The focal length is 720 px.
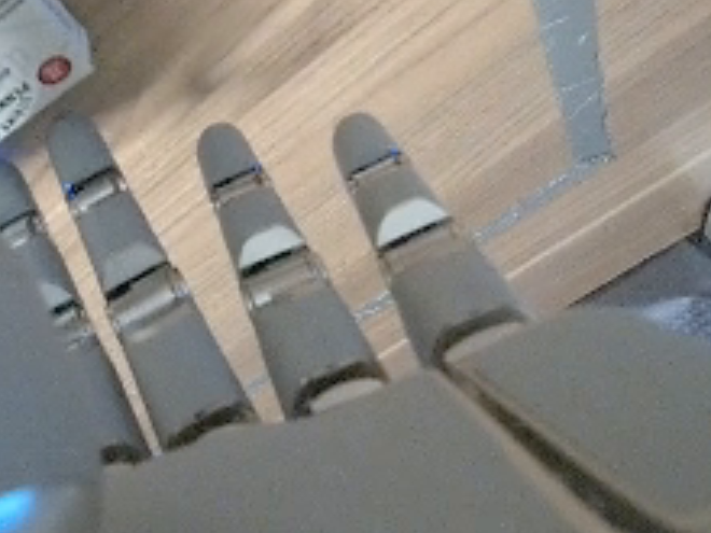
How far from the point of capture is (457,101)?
28.8 cm

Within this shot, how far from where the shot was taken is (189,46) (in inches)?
7.27

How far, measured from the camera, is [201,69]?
0.638 ft

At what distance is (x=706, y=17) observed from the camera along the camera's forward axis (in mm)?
338

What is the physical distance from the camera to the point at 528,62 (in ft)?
0.959

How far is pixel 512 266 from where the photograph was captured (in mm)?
498

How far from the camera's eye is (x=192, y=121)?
20.9 cm
